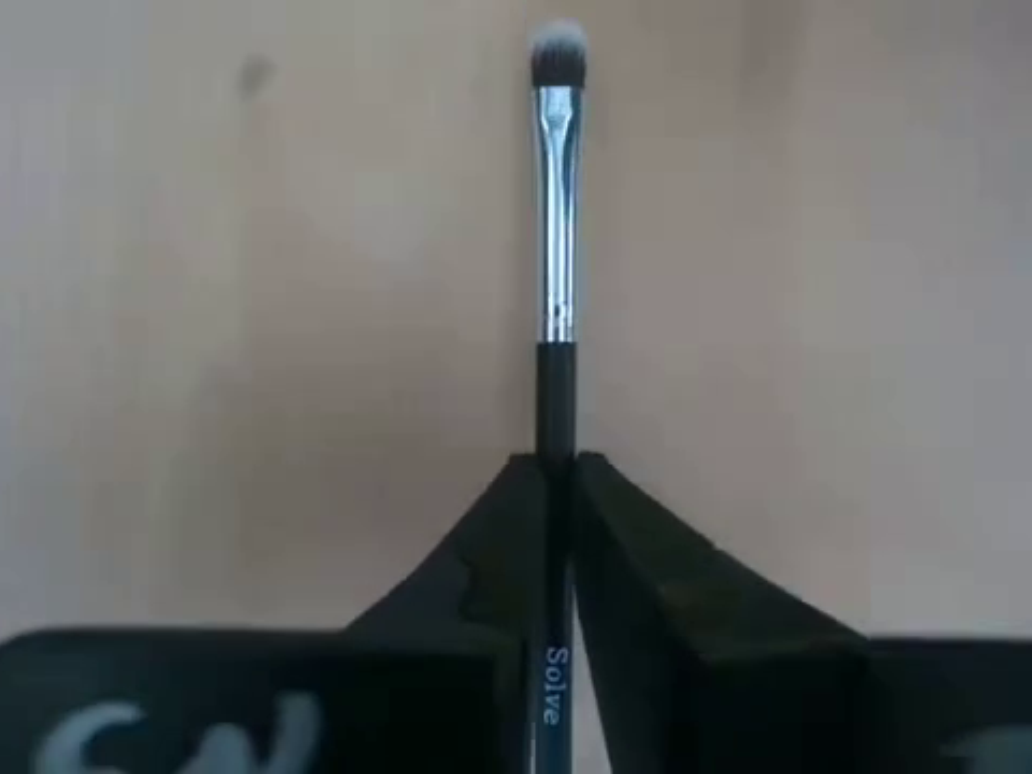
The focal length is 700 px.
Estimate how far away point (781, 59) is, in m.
0.131
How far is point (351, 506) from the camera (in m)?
0.115
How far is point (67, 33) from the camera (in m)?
0.107
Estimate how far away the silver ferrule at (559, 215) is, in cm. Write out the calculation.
Actual size ≈ 4.2 cm
Edges: (559, 87), (559, 340)
Apparent size = 340 - 87 = 253 px
Depth = focal length · actual size / apparent size = 700 · 4.2 / 253 = 11.6 cm
